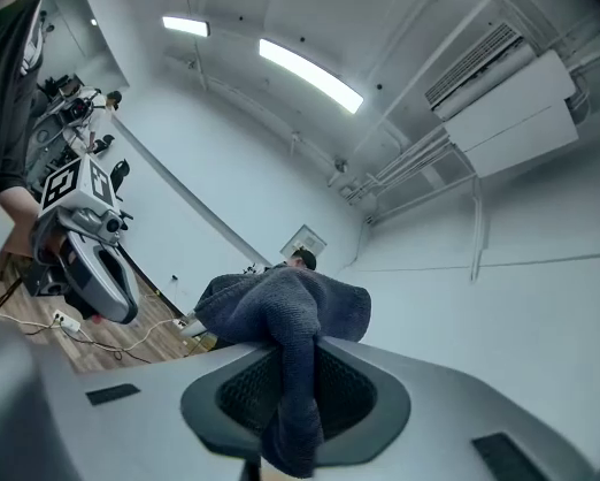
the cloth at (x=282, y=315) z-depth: 8.9 centimeters
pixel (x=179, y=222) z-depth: 227.7 centimeters
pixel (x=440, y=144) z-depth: 124.2 centimeters
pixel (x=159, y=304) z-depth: 194.2 centimeters
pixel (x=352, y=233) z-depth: 270.2 centimeters
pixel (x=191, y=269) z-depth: 223.7 centimeters
